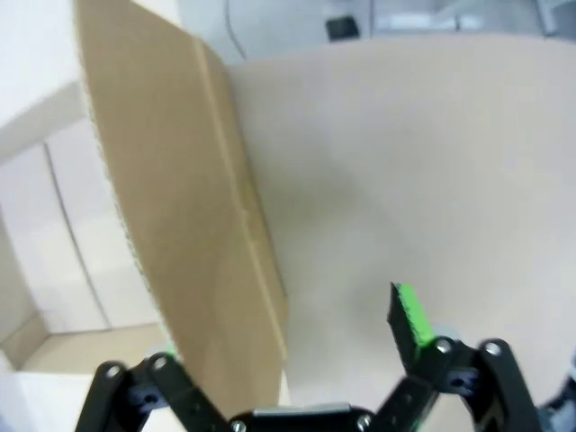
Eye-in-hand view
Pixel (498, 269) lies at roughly 12.5 in from the camera.
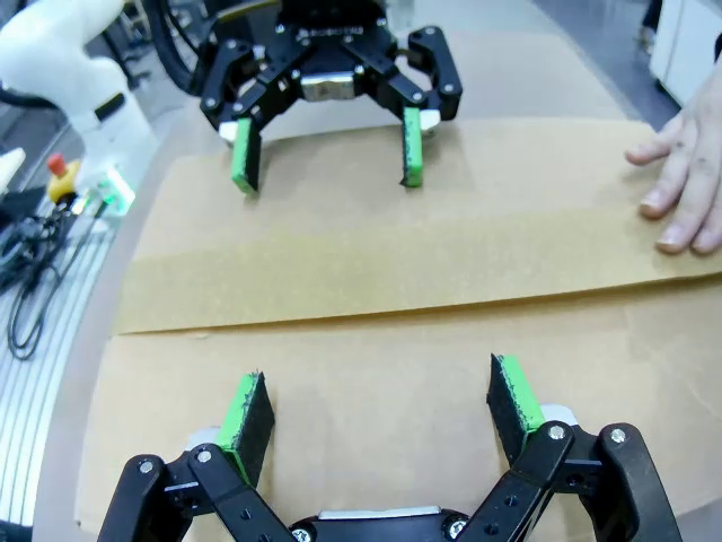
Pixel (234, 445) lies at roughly 3.9 in from the camera.
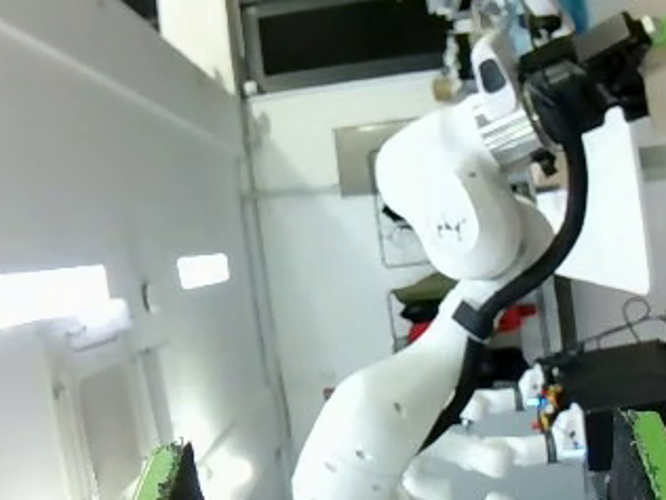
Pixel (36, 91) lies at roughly 88.8 in from the camera.
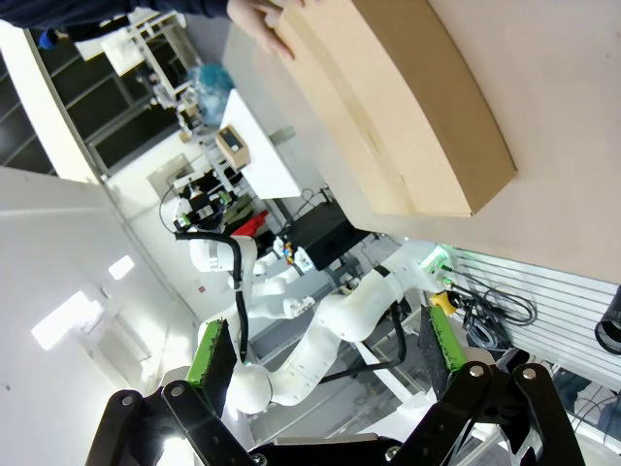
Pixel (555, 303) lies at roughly 24.4 in from the camera.
